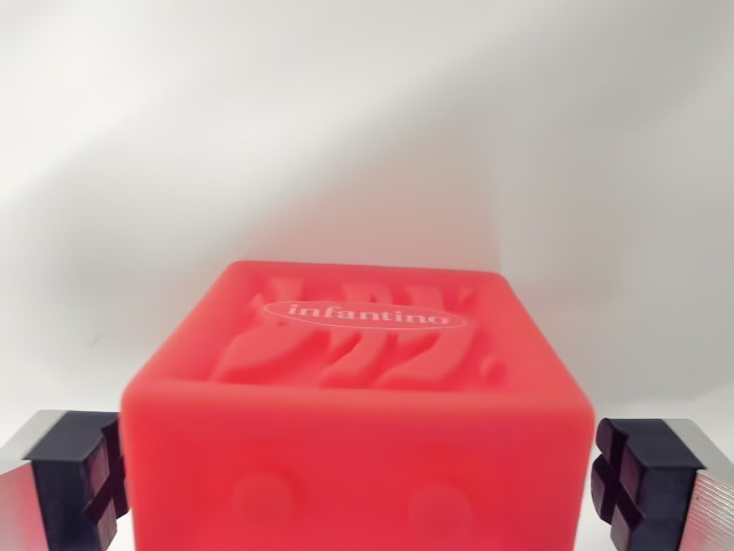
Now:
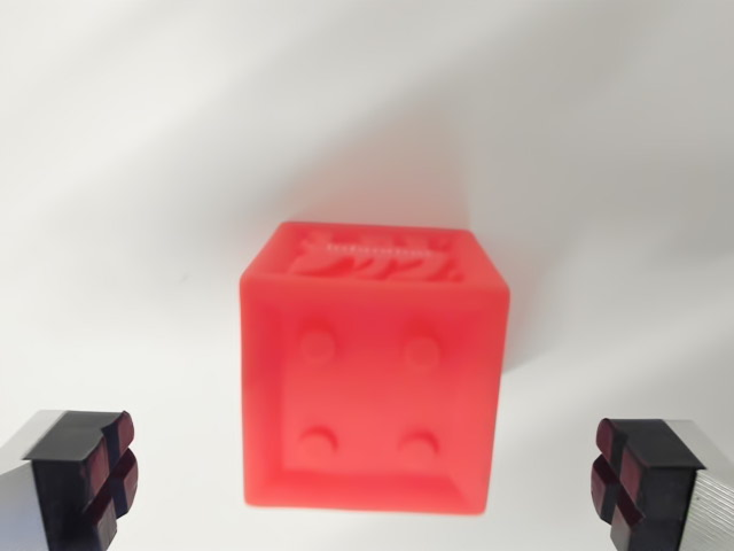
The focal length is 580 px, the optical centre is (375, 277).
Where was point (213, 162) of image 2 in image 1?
[131, 175]
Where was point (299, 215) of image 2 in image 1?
[258, 250]
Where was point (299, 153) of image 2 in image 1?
[256, 162]
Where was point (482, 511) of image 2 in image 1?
out of view
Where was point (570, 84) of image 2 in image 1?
[653, 64]
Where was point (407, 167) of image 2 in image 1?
[412, 183]
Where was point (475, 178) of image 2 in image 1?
[509, 200]
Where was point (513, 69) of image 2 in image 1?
[569, 41]
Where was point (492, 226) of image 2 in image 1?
[532, 267]
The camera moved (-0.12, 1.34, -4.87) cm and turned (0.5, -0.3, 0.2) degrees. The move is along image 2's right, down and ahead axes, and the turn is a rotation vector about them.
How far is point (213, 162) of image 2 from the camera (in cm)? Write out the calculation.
Match in image 1: (131, 175)
Lens distortion: small
Corrected for the turn = (131, 175) rotated by (-0.5, 0.3, -0.2) degrees = (135, 181)
Shift in x = 135 − 213 = -78 px
Pixels from centre = 135 − 375 = -240 px
Depth = (focal length × move right − pixels from centre × move ahead) / shift = (580 × (-0.12) − (-240) × (-4.87)) / (-78) = (-69.6 − 1168.8) / (-78) = -1238.4 / (-78) = 15.9 cm
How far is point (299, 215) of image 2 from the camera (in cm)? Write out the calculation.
Match in image 1: (258, 250)
Lens distortion: small
Corrected for the turn = (258, 250) rotated by (-0.5, 0.3, -0.2) degrees = (261, 255)
Shift in y = 255 − 215 = 40 px
Pixels from centre = 255 − 277 = -22 px
Depth = (focal length × move down − pixels from centre × move ahead) / shift = (580 × 1.34 − (-22) × (-4.87)) / 40 = (777.2 − 107.14) / 40 = 670.06 / 40 = 16.8 cm
